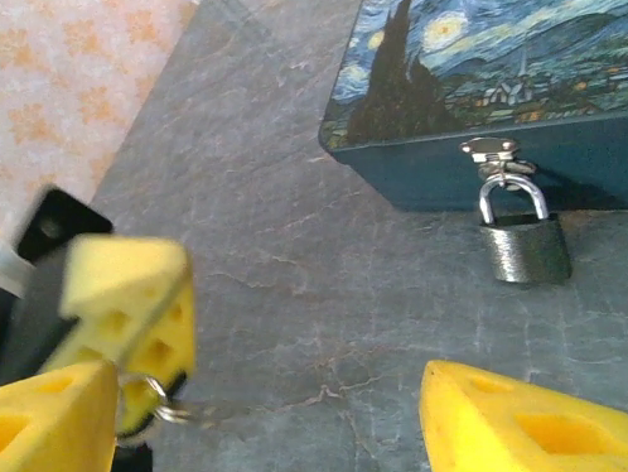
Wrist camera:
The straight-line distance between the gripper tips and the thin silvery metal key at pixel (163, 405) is 86 millimeters.
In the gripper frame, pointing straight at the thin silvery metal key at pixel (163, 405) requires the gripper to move down.
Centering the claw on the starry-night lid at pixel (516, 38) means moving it 100 millimeters right and 44 millimeters up.
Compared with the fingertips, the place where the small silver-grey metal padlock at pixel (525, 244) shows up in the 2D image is higher.
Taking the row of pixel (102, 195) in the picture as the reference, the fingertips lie below it.
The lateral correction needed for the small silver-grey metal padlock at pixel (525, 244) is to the right.
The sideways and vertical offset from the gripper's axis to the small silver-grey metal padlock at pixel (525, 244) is 109 millimeters right and 37 millimeters down.
